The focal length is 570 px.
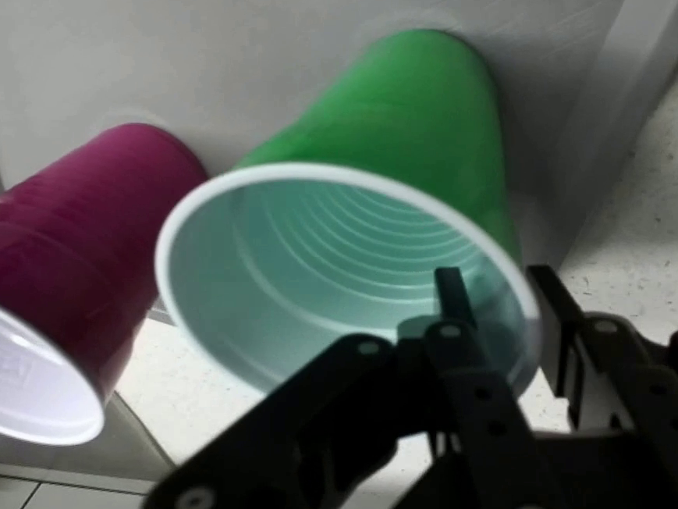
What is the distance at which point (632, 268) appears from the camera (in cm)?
24.7

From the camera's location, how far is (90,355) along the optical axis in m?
0.195

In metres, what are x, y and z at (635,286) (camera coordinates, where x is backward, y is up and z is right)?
(-0.253, -0.015, 0.138)

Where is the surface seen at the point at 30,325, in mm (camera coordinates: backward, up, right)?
(-179, -21, -91)

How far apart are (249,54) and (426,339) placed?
0.156m

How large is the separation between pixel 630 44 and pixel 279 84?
5.23 inches

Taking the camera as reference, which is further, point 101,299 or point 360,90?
point 101,299

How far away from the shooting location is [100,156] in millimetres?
245

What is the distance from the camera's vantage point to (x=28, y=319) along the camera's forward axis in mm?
180

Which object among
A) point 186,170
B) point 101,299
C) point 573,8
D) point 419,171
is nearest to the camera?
point 419,171

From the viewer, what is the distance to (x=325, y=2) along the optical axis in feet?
0.679

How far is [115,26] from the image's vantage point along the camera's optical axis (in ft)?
0.789

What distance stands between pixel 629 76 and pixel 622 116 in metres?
0.014

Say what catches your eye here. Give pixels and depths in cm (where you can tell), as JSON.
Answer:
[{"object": "magenta cup", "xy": [67, 212], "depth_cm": 21.4}, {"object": "green cup", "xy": [356, 228]}]

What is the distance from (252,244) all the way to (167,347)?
248mm

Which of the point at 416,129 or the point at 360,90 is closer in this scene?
the point at 416,129

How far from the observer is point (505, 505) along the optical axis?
0.071m

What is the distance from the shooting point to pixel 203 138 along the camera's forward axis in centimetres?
26.6
